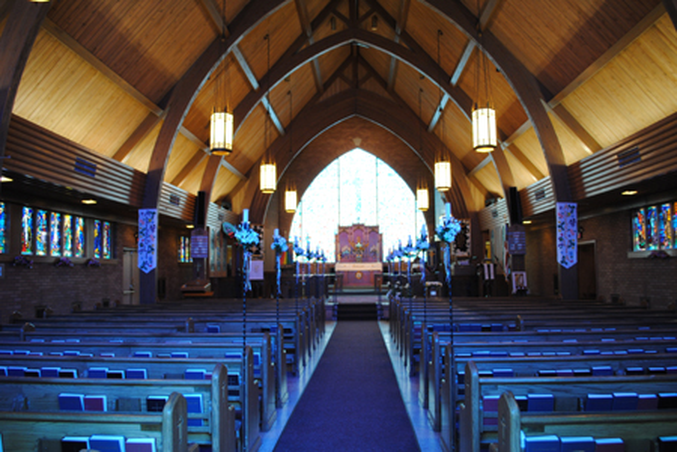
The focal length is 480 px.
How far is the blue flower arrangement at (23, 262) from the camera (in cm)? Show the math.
Opposite edges: (12, 260), (33, 263)
True size ≈ 37.8 cm
Size in pixels = √((33 - 12)² + (263 - 260)²) = 21 px
Distance = focal length · true size / size in pixels = 480 · 37.8 / 21 = 864.0 cm
